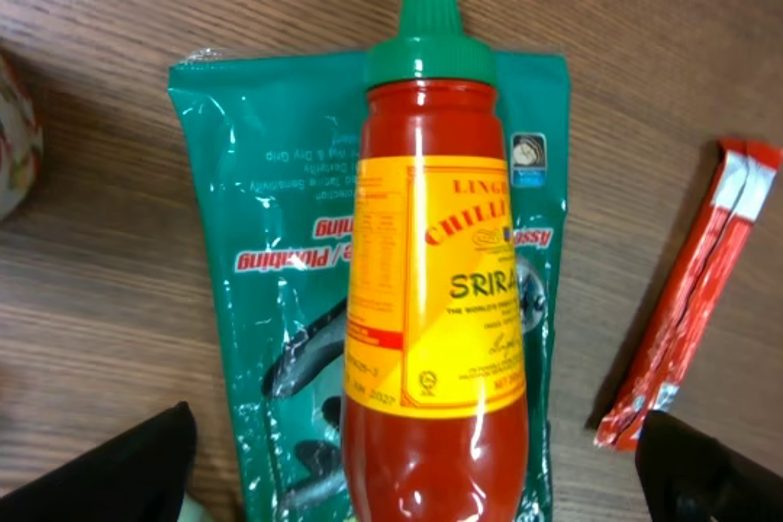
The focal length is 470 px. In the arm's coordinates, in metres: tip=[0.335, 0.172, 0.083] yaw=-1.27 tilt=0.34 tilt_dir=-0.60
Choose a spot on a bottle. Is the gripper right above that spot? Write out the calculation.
Bottle: pixel (435, 403)
Going straight down, the gripper lands at: (379, 356)
Offset right in the picture ≈ 0.014 m
Offset up in the picture ≈ -0.012 m
Picture right, in the arm's axes = (cos(yaw), sin(yaw)) = (cos(-1.27), sin(-1.27)) = (0.296, -0.955)
Picture up, in the arm's axes = (-sin(yaw), cos(yaw)) = (0.955, 0.296)
Move = offset right * picture right + offset up * picture up = 0.014 * (0.296, -0.955) + (-0.012) * (0.955, 0.296) = (-0.007, -0.017) m
Target = tip + move = (0.335, 0.172) + (-0.007, -0.017) = (0.328, 0.155) m
Distance to move = sqrt((-0.007)^2 + (-0.017)^2) = 0.018 m
Lined up (within 0.02 m)? 0.018 < 0.02, so yes
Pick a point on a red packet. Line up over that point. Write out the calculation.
Red packet: pixel (750, 164)
Going straight down, the gripper lands at: (379, 356)
Offset right in the picture ≈ 0.174 m
Offset up in the picture ≈ 0.052 m
Picture right, in the arm's axes = (cos(yaw), sin(yaw)) = (cos(-1.27), sin(-1.27)) = (0.296, -0.955)
Picture up, in the arm's axes = (-sin(yaw), cos(yaw)) = (0.955, 0.296)
Move = offset right * picture right + offset up * picture up = 0.174 * (0.296, -0.955) + 0.052 * (0.955, 0.296) = (0.101, -0.151) m
Target = tip + move = (0.335, 0.172) + (0.101, -0.151) = (0.436, 0.021) m
Distance to move = sqrt(0.101^2 + (-0.151)^2) = 0.182 m
Already lined up (within 0.02 m)? 0.182 >= 0.02, so no
